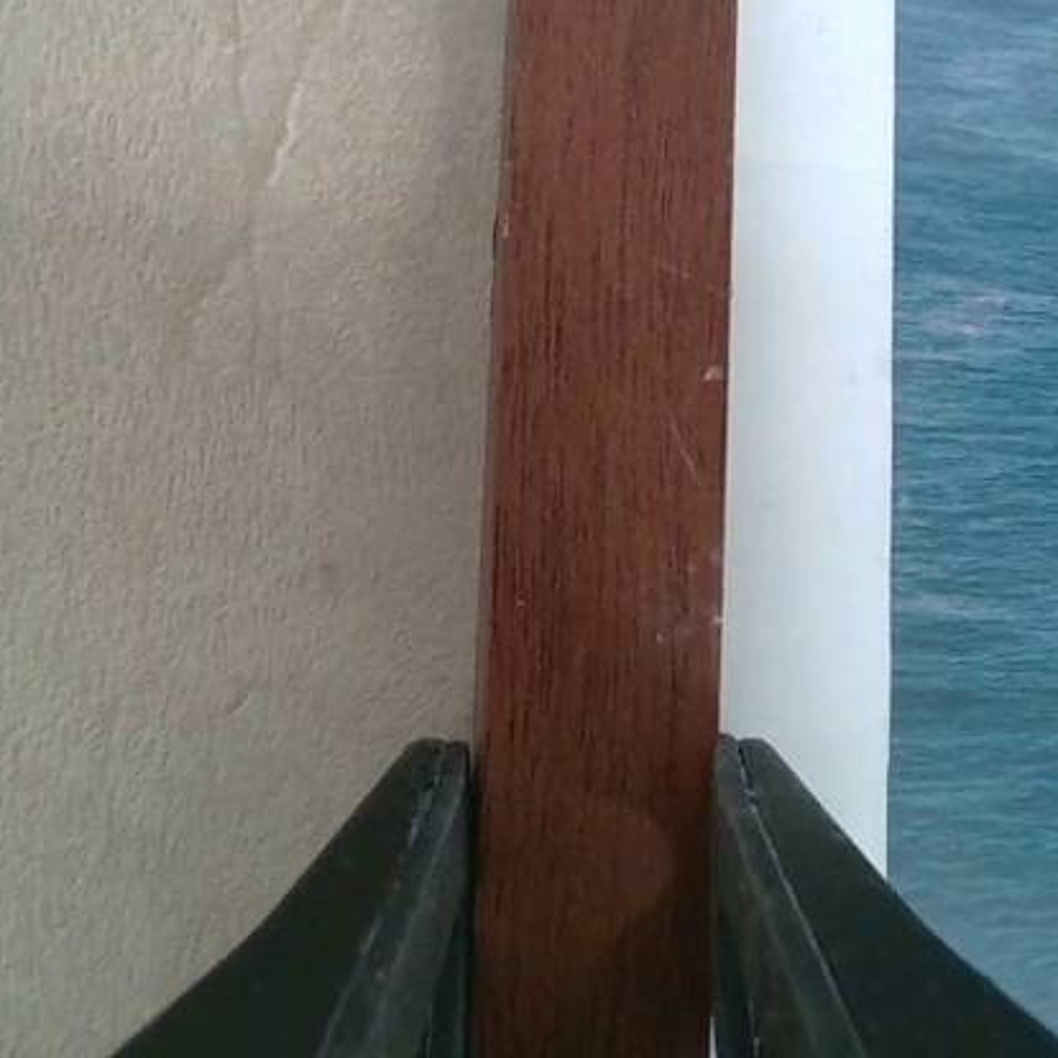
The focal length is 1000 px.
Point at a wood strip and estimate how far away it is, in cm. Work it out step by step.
Pixel: (617, 169)
Edges: (490, 441), (720, 447)
Span in pixels = sqrt((720 - 490)**2 + (447 - 441)**2) = 230 px
True span ~ 2.1 cm
Distance = focal length * true span / span in pixels = 1000 * 2.1 / 230 = 9.1 cm
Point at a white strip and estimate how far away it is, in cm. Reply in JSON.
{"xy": [811, 348], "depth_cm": 11.5}
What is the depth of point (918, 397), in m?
0.117
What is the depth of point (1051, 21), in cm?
12.3
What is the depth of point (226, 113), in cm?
10.2
